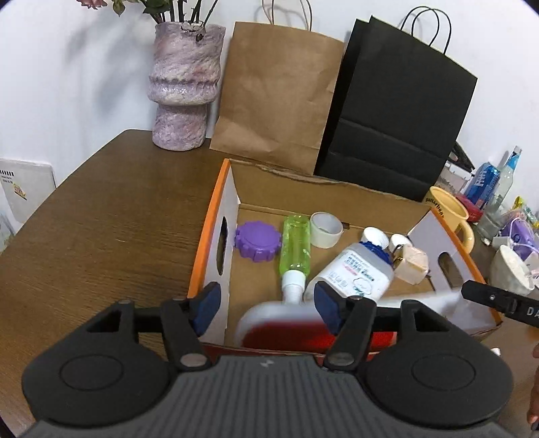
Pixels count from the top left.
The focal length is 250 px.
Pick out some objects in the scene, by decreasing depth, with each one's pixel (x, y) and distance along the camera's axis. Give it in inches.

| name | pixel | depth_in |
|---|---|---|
| brown paper bag | [279, 82] | 15.4 |
| black paper bag | [405, 105] | 14.0 |
| yellow mug | [453, 213] | 13.4 |
| stone vase | [184, 76] | 13.1 |
| cardboard box | [244, 191] | 12.6 |
| white tape roll | [326, 229] | 12.3 |
| purple plastic lid | [258, 241] | 10.7 |
| green bottle | [294, 264] | 9.7 |
| white plastic bottle | [362, 269] | 9.3 |

